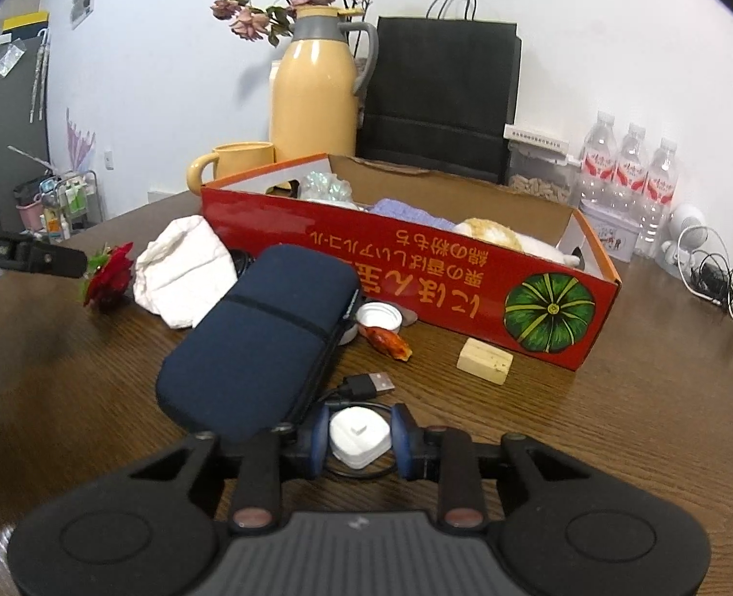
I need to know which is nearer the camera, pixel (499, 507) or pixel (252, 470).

pixel (252, 470)

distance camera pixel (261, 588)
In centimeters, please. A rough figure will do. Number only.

4

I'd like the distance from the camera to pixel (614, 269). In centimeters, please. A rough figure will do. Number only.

20

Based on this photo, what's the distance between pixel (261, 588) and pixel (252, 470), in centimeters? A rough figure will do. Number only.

4

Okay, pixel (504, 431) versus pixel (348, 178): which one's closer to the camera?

pixel (504, 431)

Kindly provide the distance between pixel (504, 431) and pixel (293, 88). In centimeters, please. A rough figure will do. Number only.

53

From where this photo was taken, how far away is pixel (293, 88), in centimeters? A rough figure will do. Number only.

47

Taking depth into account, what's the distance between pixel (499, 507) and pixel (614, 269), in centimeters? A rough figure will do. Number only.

17

